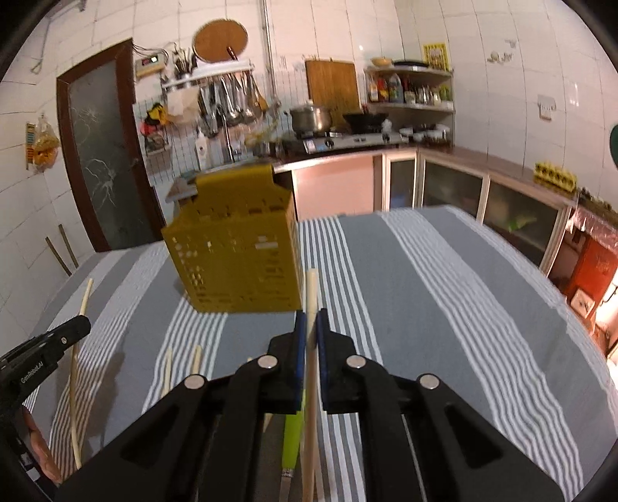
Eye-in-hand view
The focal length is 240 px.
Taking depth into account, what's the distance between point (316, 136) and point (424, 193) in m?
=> 0.85 meters
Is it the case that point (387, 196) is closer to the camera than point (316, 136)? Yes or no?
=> no
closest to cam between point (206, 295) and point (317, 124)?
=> point (206, 295)
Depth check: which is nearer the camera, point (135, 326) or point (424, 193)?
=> point (135, 326)
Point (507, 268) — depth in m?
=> 0.28 meters
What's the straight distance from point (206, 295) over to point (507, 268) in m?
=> 0.45 meters
